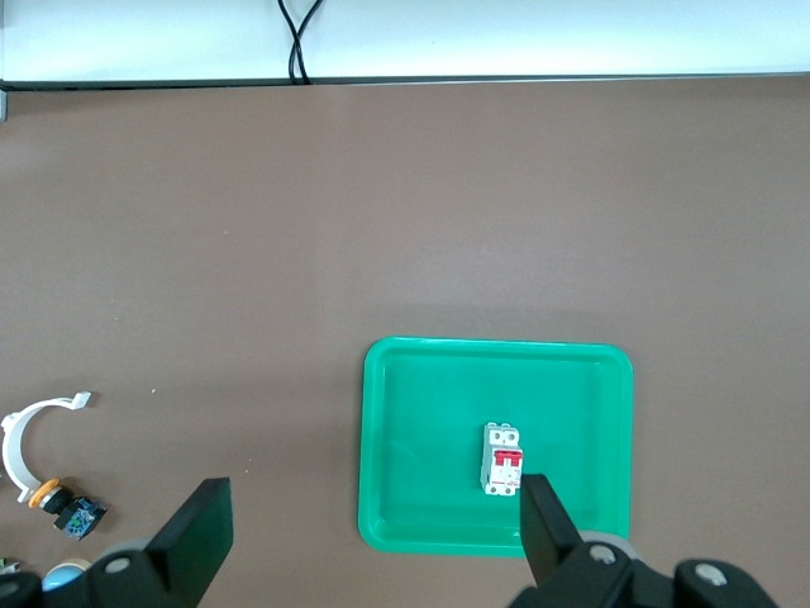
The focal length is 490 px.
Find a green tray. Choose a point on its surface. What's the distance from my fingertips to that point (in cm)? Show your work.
Where the fingertips would meet: pixel (375, 484), depth ~ 16.4 cm
Green tray: pixel (367, 531), depth ~ 60.3 cm
Forward = object depth - fingertip depth = 60.3 - 16.4 = 43.9 cm
Right of the fingertips ~ -3.9 cm
Down from the fingertips ~ 21.9 cm
Distance = sqrt(forward**2 + right**2 + down**2) = sqrt(43.9**2 + (-3.9)**2 + 21.9**2) = 49.2 cm
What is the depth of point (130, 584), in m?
0.096
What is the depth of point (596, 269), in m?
0.634
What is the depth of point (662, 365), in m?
0.629
